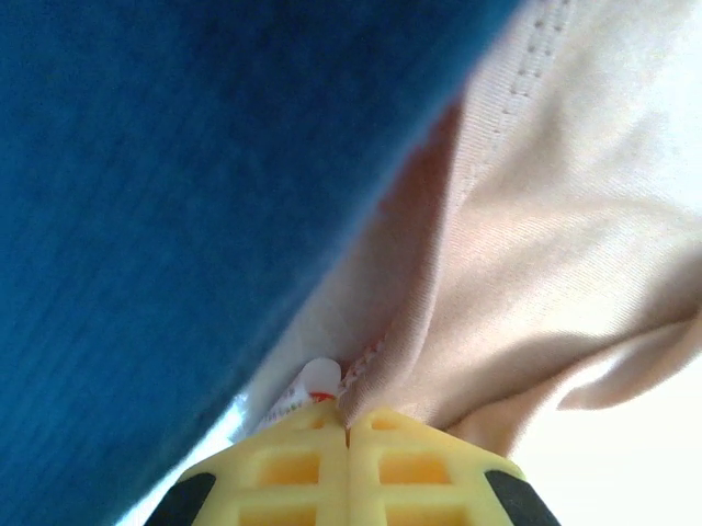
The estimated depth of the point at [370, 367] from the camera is 8.6cm.
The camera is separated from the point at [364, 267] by 8.5cm.
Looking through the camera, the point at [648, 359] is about 9.6cm away.
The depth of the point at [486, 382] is 9.8cm.
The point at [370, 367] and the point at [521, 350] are 3.6cm apart.
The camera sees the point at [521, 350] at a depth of 9.7cm.
